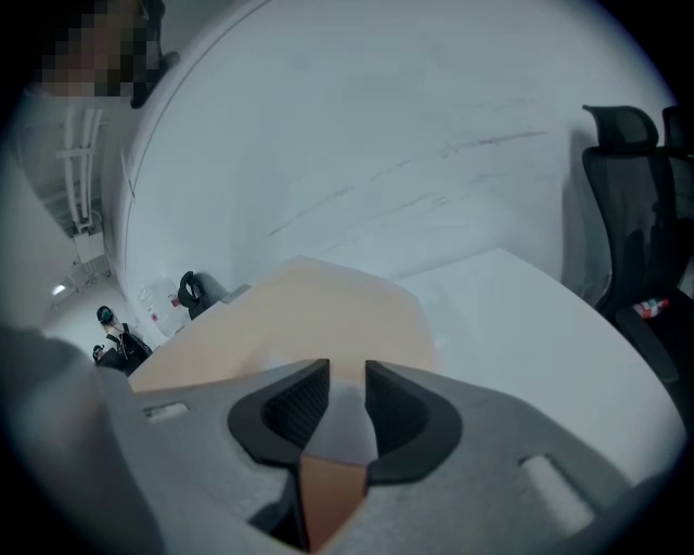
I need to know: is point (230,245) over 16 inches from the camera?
Yes

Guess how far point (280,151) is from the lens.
16.6 inches

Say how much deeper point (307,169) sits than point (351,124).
3.1 inches

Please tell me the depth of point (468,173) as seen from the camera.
13.7 inches

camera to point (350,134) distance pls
14.6 inches

